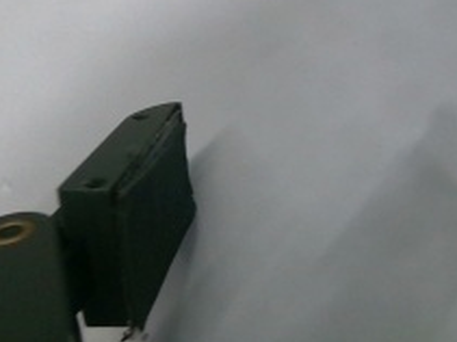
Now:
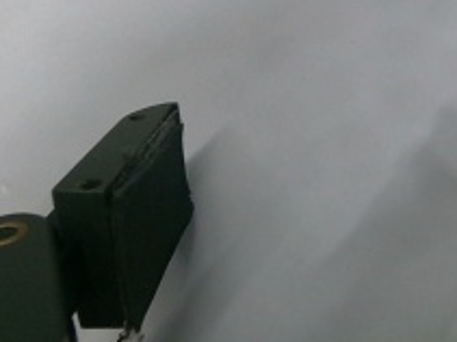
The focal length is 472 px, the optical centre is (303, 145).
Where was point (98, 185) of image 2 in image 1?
[103, 183]
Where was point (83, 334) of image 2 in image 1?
[88, 333]
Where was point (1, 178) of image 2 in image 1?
[3, 177]
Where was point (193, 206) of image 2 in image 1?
[196, 205]
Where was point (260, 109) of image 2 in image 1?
[261, 110]
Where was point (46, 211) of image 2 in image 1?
[51, 209]
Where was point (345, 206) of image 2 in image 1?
[345, 206]
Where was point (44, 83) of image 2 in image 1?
[46, 82]
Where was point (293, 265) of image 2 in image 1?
[293, 264]
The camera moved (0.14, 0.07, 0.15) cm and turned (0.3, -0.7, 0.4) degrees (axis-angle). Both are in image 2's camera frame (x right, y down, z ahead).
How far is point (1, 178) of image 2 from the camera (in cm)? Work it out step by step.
Same point in image 1: (3, 177)
Lens distortion: small
Corrected for the turn = (3, 177) rotated by (-0.3, 0.7, -0.4) degrees = (11, 181)
Parallax in x = 11 - 1 = 10 px
Pixels from centre = 11 - 303 = -292 px
Depth = (focal length * move right - pixels from centre * move ahead) / parallax = (472 * 0.14 - (-292) * 0.15) / 10 = (66.08 - (-43.8)) / 10 = 109.88 / 10 = 11.0 cm
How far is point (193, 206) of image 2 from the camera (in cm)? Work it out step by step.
Same point in image 1: (196, 205)
Lens distortion: small
Corrected for the turn = (196, 205) rotated by (-0.3, 0.7, -0.4) degrees = (202, 208)
Parallax in x = 202 - 193 = 9 px, too small to triangulate
Depth ~ 10.6 cm
